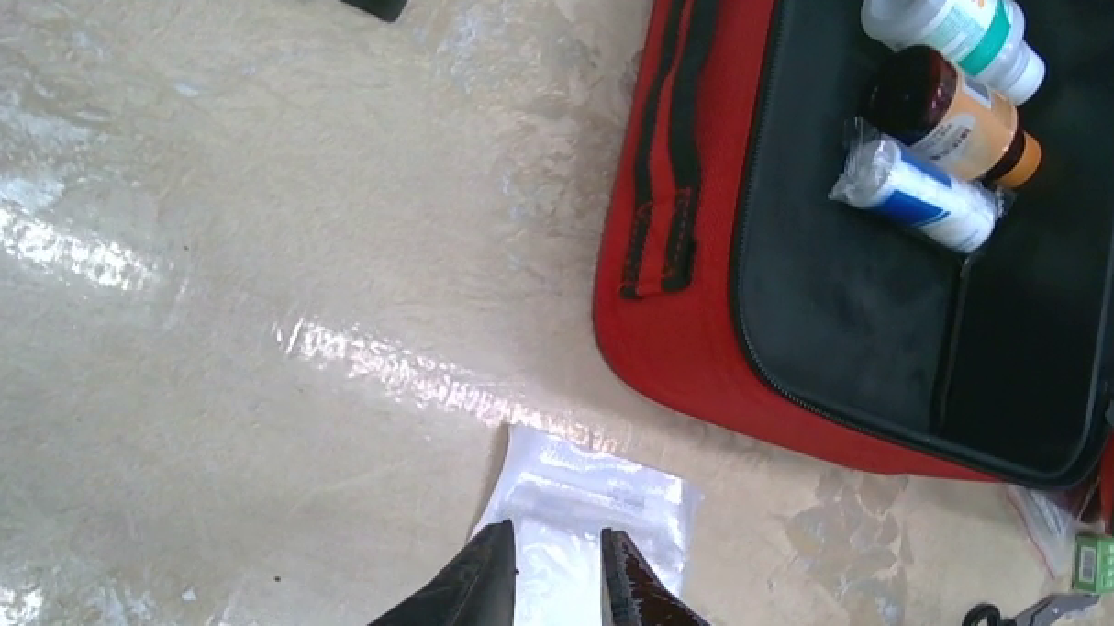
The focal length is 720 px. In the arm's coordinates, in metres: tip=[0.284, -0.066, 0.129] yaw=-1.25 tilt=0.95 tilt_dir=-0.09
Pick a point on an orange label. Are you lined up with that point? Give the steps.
Orange label: at (951, 114)
Spot straight below the gripper: (405, 488)
Offset right in the image ≈ 0.229 m
Offset up in the image ≈ 0.162 m
Image right, in the arm's axes = (cos(yaw), sin(yaw)) = (cos(-1.25), sin(-1.25)) = (0.315, -0.949)
Image up, in the arm's axes = (-sin(yaw), cos(yaw)) = (0.949, 0.315)
Move = offset right · image right + offset up · image up = 0.229 · (0.315, -0.949) + 0.162 · (0.949, 0.315) = (0.226, -0.166) m
Goal = tip + move = (0.284, -0.066) + (0.226, -0.166) = (0.510, -0.232) m
Distance to move = √(0.226² + (-0.166)²) = 0.280 m
Lined up (within 0.02 m)? 0.280 ≥ 0.02, so no
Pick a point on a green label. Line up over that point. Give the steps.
Green label: at (951, 24)
Spot straight below the gripper: (405, 488)
Offset right in the image ≈ 0.234 m
Offset up in the image ≈ 0.206 m
Image right, in the arm's axes = (cos(yaw), sin(yaw)) = (cos(-1.25), sin(-1.25)) = (0.315, -0.949)
Image up, in the arm's axes = (-sin(yaw), cos(yaw)) = (0.949, 0.315)
Move = offset right · image right + offset up · image up = 0.234 · (0.315, -0.949) + 0.206 · (0.949, 0.315) = (0.269, -0.157) m
Goal = tip + move = (0.284, -0.066) + (0.269, -0.157) = (0.553, -0.223) m
Distance to move = √(0.269² + (-0.157)²) = 0.311 m
Lined up before the move (within 0.02 m)? 0.311 ≥ 0.02, so no
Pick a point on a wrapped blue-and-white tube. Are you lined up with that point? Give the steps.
Wrapped blue-and-white tube: at (911, 182)
Spot straight below the gripper: (405, 488)
Offset right in the image ≈ 0.216 m
Offset up in the image ≈ 0.133 m
Image right, in the arm's axes = (cos(yaw), sin(yaw)) = (cos(-1.25), sin(-1.25)) = (0.315, -0.949)
Image up, in the arm's axes = (-sin(yaw), cos(yaw)) = (0.949, 0.315)
Move = offset right · image right + offset up · image up = 0.216 · (0.315, -0.949) + 0.133 · (0.949, 0.315) = (0.194, -0.163) m
Goal = tip + move = (0.284, -0.066) + (0.194, -0.163) = (0.478, -0.229) m
Distance to move = √(0.194² + (-0.163)²) = 0.253 m
Lined up (within 0.02 m)? 0.253 ≥ 0.02, so no
